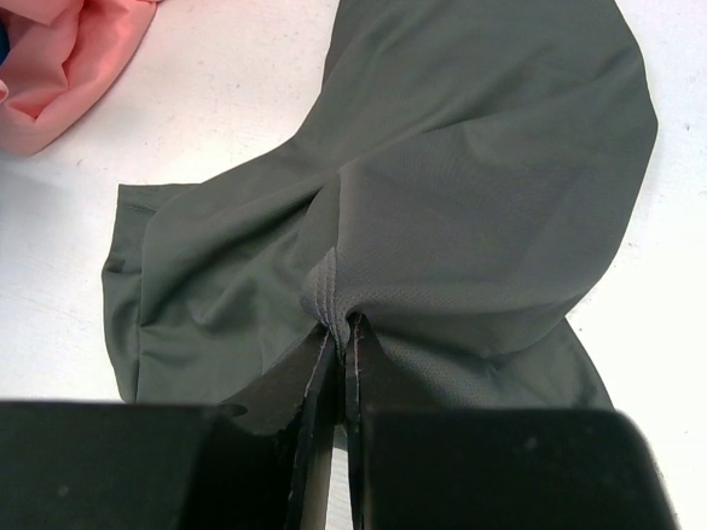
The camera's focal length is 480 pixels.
From the viewpoint of this photo, the t-shirt @ (462, 156) is 263 millimeters away.
In this image, the depth of the spot at pixel (649, 31) is roughly 297 millimeters.
From the viewpoint of this photo, the spot at pixel (529, 103) is 272 millimeters away.
The direct distance between the t-shirt @ (462, 156) and the spot at pixel (69, 271) works out to 290 millimeters.
The depth of the spot at pixel (190, 460) is 39 millimeters.
